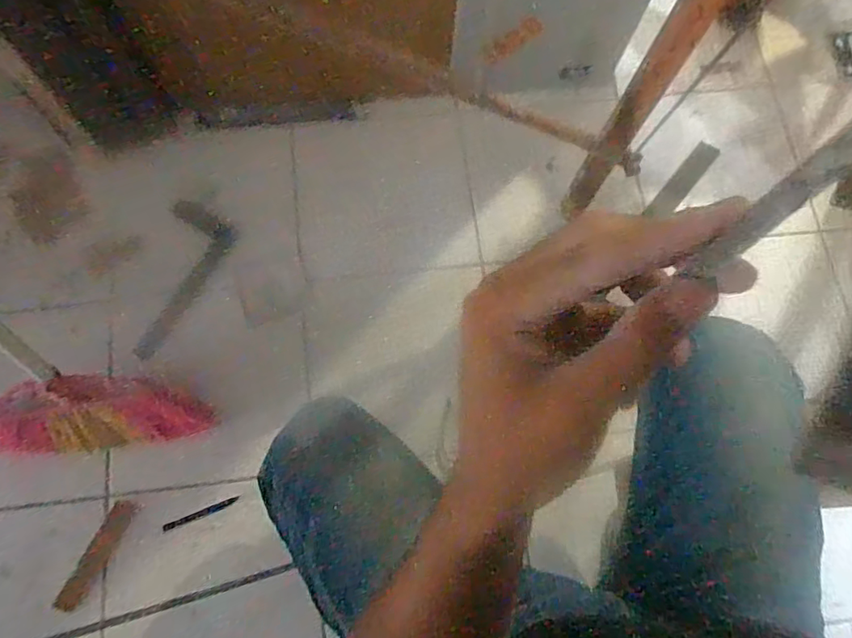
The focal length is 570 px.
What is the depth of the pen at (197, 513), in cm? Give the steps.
Edge pixels: (161, 530), (239, 497)
True size across the view ≈ 12.2 cm
Size in pixels = √((239 − 161)² + (530 − 497)²) = 85 px
Depth = focal length × true size ÷ size in pixels = 570 × 12.2 ÷ 85 = 81.8 cm
